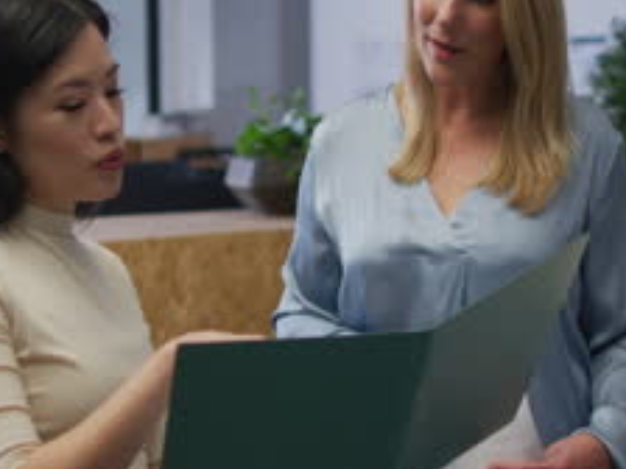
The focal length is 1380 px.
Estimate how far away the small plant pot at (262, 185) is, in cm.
318.2
